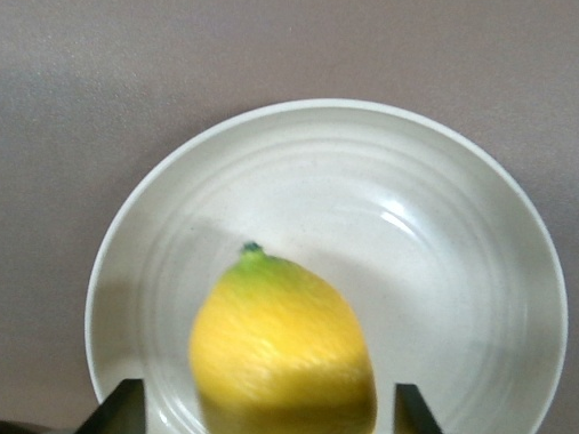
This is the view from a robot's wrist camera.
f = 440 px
Find the yellow lemon and give the pixel.
284,371
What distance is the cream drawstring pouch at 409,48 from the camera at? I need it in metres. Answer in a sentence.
I don't see the cream drawstring pouch anywhere in the frame.
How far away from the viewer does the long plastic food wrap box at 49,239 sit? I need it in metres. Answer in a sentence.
I can't see the long plastic food wrap box here.
Give a pixel on a cream plate, and its distance along the optical axis in metres.
431,257, 0.188 metres
